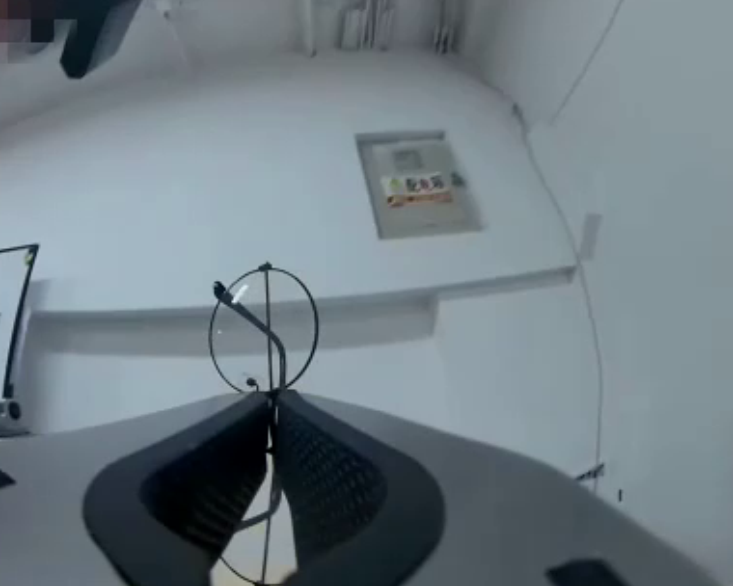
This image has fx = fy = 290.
The range from the camera to point (x=180, y=230) is 0.97 metres.
The range from the camera to point (x=361, y=149) is 1.26 metres.
The range from the camera to point (x=461, y=29) is 1.47 metres.
The range from the camera to point (x=415, y=56) is 1.55 metres.
The range from the camera to point (x=298, y=101) is 1.29 metres.
The range from the camera to point (x=535, y=141) is 1.32 metres.
Relative to the camera, point (x=467, y=222) sits at a depth of 1.21 metres.
Going straight from point (x=298, y=101) to point (x=535, y=141) covers 1.21 metres.
